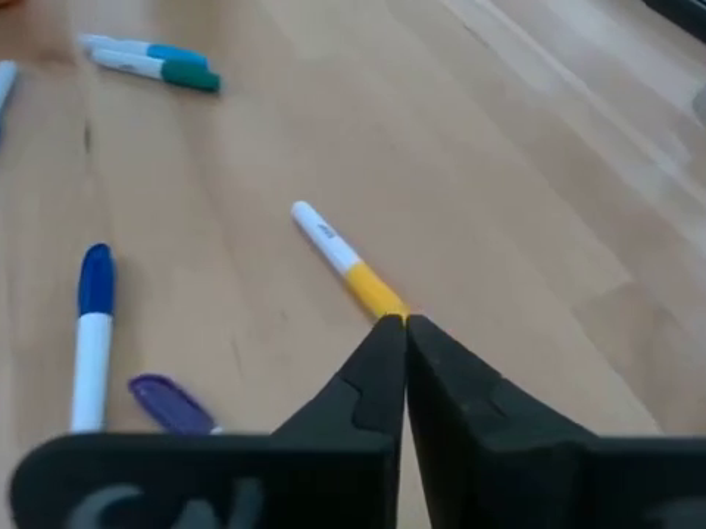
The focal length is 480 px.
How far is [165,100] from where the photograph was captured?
0.30m

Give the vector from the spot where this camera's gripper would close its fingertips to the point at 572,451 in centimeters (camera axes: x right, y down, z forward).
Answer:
(0.5, -0.4, -7.1)

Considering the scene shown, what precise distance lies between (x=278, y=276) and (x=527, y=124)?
0.20 m

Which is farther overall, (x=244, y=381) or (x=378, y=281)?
(x=378, y=281)

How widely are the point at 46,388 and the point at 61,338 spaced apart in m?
0.02

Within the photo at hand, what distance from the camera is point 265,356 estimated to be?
0.20 metres

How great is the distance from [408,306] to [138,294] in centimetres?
12.3

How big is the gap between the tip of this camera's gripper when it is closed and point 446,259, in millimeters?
140

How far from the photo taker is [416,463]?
0.18 m

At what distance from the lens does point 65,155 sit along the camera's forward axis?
0.27 meters

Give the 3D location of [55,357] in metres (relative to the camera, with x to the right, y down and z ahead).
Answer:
(-0.122, 0.038, 0.196)

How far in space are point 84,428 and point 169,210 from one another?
11.4cm

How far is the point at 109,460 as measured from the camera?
0.113ft

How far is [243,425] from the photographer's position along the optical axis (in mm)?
186

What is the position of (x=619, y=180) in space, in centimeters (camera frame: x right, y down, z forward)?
(16.4, -5.2, 29.0)

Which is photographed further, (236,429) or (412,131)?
(412,131)

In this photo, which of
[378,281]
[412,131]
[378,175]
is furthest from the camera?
[412,131]

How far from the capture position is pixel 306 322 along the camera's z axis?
215mm

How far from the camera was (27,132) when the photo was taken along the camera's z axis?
27.3cm

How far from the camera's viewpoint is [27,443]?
0.578ft

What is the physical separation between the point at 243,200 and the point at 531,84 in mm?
231

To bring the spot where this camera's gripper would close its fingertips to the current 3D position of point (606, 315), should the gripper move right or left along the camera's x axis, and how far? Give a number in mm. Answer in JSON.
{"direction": "right", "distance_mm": 111}

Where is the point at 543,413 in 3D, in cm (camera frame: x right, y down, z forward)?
(2.6, 2.0, 6.4)

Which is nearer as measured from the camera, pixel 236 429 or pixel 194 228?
pixel 236 429

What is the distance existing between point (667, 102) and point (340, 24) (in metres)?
0.25

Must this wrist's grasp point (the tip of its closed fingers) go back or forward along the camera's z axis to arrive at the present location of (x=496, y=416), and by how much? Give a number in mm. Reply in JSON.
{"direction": "back", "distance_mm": 46}

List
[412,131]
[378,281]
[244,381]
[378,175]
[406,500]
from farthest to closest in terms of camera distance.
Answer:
[412,131]
[378,175]
[378,281]
[244,381]
[406,500]
